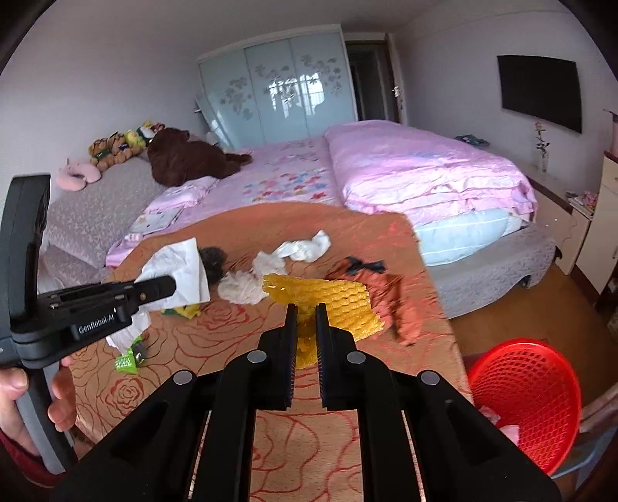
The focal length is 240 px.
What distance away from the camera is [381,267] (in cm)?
22.2

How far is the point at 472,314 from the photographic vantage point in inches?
31.88

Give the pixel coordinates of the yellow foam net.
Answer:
[332, 301]

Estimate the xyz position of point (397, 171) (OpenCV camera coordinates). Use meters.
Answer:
(0.288, -0.262, 0.683)

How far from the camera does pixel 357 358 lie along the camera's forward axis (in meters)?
0.076

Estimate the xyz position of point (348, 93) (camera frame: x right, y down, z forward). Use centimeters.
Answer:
(62.6, -240.4, 292.3)

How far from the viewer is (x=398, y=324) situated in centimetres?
20.0

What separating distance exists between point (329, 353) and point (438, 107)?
3537 millimetres

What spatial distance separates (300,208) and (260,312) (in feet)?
0.988

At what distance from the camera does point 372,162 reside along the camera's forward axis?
745 millimetres

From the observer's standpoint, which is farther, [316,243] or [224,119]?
[224,119]

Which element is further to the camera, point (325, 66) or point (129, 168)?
point (325, 66)

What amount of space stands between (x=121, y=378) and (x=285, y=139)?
3.715 meters

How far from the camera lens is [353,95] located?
2.946 metres

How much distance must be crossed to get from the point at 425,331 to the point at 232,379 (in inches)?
8.28

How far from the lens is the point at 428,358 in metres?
0.188

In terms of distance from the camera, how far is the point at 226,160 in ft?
4.992

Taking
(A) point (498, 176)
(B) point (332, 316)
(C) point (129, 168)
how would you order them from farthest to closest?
1. (C) point (129, 168)
2. (A) point (498, 176)
3. (B) point (332, 316)
